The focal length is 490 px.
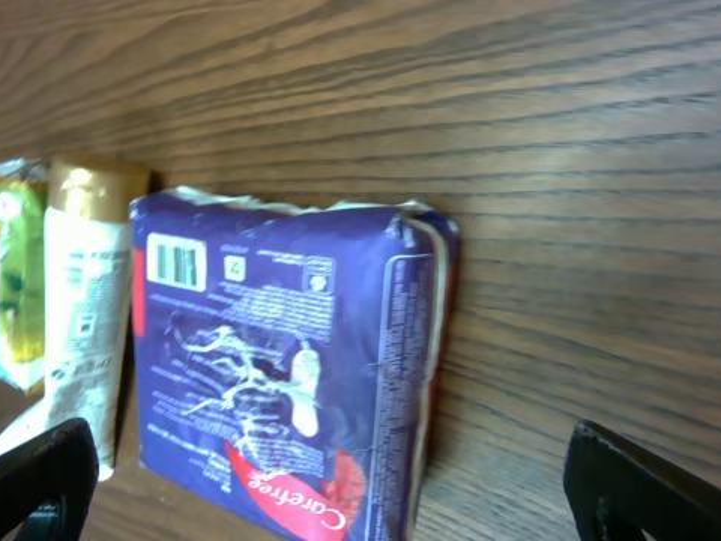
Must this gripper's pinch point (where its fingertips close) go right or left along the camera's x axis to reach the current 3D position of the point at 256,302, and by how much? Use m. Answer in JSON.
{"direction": "left", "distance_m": 0.029}

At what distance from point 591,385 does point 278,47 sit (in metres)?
0.185

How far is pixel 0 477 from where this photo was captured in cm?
6.7

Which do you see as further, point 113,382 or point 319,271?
point 113,382

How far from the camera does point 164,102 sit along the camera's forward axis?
0.250 meters

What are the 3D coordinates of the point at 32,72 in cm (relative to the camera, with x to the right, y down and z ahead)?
(-21.5, -13.0, 30.2)

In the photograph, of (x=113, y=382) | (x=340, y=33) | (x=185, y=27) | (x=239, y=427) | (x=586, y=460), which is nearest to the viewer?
(x=586, y=460)

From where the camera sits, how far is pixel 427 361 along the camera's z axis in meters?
0.163

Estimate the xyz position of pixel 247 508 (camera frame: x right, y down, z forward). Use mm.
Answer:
(-43, 90, 182)

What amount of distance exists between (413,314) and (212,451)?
9.9 cm

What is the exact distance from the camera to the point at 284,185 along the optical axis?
22.2 centimetres

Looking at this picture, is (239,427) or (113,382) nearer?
(239,427)

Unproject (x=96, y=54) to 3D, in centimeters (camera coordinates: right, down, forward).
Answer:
(-15.3, -12.5, 27.1)

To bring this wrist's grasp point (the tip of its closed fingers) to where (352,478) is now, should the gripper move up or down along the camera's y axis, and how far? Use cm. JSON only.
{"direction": "down", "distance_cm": 3.4}

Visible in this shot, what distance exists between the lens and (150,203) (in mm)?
195

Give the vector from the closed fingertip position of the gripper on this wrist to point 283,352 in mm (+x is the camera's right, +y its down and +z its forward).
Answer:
(-19, -7, 67)

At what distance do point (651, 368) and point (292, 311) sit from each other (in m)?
0.119

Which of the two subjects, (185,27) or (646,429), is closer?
(646,429)

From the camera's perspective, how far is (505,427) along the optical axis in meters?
0.190

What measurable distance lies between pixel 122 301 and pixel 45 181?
0.086 meters

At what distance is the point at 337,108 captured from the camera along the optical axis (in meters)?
0.204

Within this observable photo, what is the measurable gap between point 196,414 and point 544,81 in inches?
6.89

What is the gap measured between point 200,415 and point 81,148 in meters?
0.200

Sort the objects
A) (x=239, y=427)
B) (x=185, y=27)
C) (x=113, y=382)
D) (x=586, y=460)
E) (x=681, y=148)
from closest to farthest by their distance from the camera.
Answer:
(x=586, y=460), (x=681, y=148), (x=239, y=427), (x=185, y=27), (x=113, y=382)

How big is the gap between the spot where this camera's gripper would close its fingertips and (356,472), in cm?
7.1

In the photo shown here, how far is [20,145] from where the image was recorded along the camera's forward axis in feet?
1.048

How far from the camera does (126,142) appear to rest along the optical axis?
26.8cm
